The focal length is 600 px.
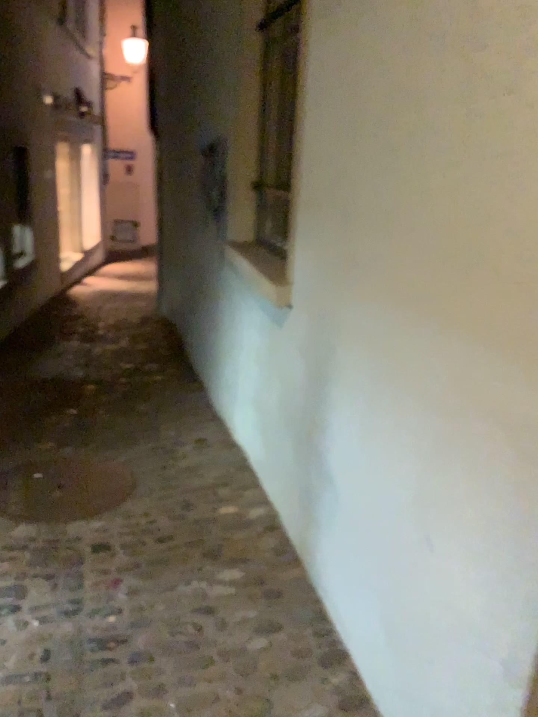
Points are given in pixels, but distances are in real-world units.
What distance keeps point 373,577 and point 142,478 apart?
1570 mm

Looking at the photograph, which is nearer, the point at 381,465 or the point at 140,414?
the point at 381,465

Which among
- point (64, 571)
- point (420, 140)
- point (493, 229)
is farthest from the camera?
point (64, 571)

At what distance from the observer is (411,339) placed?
4.86ft

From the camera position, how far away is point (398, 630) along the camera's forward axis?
155 cm

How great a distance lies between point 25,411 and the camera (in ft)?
12.3

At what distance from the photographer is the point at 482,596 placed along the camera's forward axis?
117 centimetres

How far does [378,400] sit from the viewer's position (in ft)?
5.53

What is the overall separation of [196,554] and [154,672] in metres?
0.59

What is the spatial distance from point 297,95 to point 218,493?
1.90m

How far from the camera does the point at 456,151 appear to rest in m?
1.25

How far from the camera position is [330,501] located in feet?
6.81

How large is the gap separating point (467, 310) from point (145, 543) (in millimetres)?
1741

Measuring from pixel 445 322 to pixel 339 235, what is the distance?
78 centimetres

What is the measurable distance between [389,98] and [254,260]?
154 centimetres

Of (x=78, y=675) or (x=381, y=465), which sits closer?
(x=381, y=465)

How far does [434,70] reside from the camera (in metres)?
1.36

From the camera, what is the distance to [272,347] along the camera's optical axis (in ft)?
9.83

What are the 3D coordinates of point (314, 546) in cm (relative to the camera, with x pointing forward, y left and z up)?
(227, -17, -74)

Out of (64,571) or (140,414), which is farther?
(140,414)

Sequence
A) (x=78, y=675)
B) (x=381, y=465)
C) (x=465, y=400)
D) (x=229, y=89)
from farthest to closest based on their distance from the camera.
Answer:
(x=229, y=89), (x=78, y=675), (x=381, y=465), (x=465, y=400)

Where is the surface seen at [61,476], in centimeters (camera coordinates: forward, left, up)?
(297, 102, -62)

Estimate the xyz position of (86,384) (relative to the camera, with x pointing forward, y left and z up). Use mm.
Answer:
(4332, 1304, -238)
